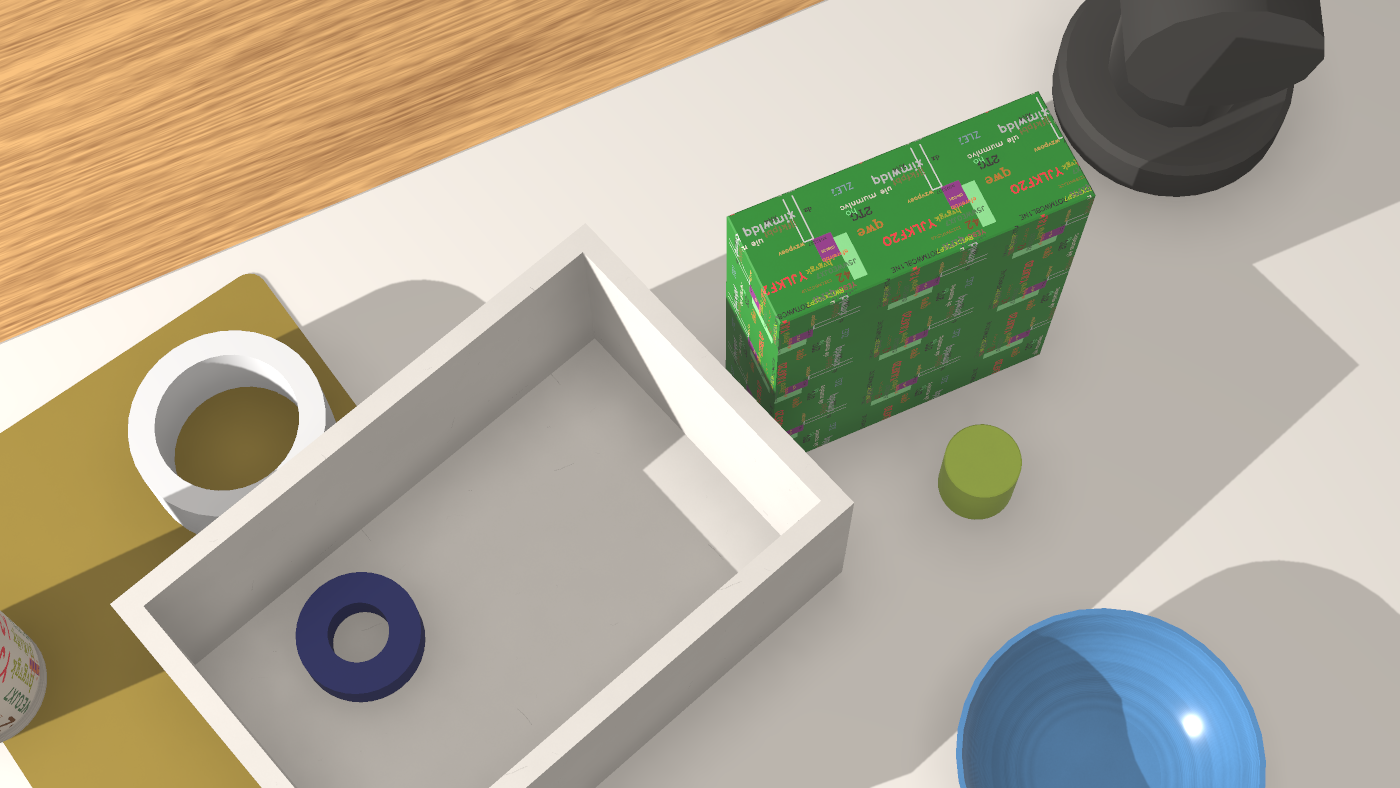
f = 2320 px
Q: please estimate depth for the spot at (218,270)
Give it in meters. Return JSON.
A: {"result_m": 1.30}
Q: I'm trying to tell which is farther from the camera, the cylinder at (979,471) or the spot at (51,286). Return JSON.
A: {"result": "spot at (51,286)"}
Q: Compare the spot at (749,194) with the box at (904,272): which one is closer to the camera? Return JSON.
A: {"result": "box at (904,272)"}
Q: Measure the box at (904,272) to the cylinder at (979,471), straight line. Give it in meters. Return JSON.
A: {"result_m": 0.18}
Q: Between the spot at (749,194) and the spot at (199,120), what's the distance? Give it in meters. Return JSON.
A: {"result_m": 1.14}
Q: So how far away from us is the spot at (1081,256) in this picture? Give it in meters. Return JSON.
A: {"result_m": 1.30}
